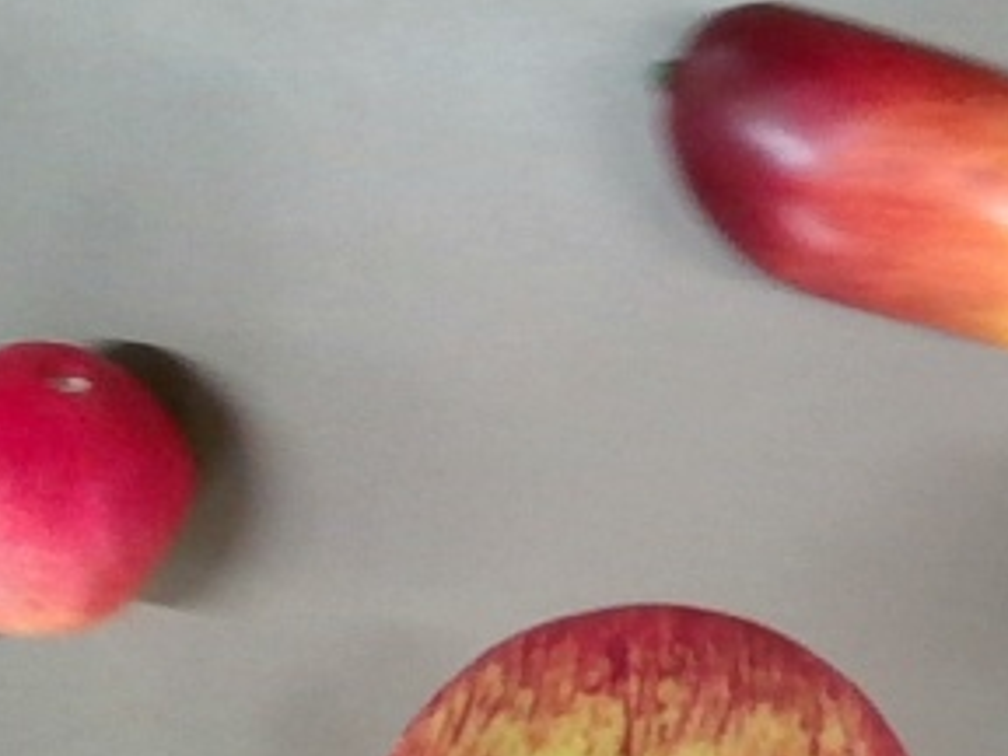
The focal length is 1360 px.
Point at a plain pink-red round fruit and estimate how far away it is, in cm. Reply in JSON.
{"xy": [36, 495], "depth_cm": 34.5}
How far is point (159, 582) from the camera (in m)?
0.414
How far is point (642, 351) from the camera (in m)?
0.373
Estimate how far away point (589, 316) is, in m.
0.373
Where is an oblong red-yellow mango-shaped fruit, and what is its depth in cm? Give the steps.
Location: (890, 173)
Opposite edges: (871, 308), (945, 49)
Span in the image = sqrt((945 - 871)**2 + (308 - 49)**2) = 269 px
Actual span ~ 6.1 cm
Depth = focal length * actual span / span in the image = 1360 * 6.1 / 269 = 30.8 cm
